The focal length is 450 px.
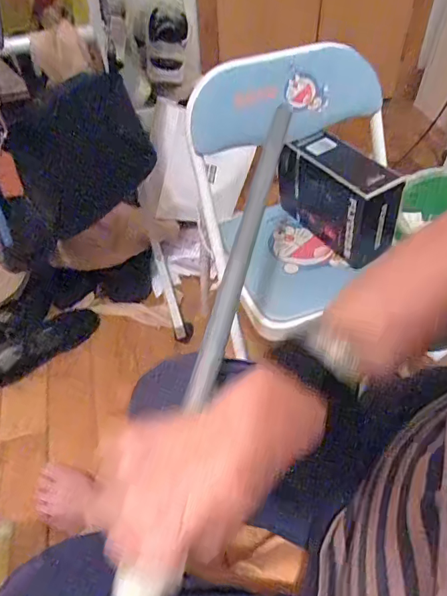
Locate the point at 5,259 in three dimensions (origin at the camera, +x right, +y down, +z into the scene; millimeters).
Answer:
(-451, -80, 929)

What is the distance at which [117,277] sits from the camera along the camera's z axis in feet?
3.283

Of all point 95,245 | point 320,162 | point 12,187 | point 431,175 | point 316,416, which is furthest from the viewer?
point 95,245

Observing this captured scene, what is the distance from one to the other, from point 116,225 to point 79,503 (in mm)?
540

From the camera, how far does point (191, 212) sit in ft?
3.533

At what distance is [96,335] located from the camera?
964mm

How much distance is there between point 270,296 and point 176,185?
0.471 metres

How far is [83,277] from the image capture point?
98.8 cm

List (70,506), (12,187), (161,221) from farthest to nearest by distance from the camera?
1. (161,221)
2. (70,506)
3. (12,187)

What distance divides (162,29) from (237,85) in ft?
1.706

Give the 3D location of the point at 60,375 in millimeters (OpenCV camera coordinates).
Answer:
(-330, 157, 911)

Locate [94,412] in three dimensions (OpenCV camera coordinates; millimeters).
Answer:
(-247, 219, 856)

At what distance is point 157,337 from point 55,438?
27.4 cm

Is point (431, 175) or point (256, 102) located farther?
point (431, 175)

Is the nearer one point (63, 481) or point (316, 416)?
point (316, 416)

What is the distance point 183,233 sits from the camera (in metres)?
1.120

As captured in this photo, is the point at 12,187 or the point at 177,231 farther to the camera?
the point at 177,231

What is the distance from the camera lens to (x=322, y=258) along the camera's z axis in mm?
705

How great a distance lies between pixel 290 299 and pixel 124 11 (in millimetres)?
782

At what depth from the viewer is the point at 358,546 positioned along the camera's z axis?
0.878ft

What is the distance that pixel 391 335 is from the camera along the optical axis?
0.952 ft

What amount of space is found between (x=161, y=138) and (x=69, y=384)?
0.545m

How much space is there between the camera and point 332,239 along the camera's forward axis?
2.309ft
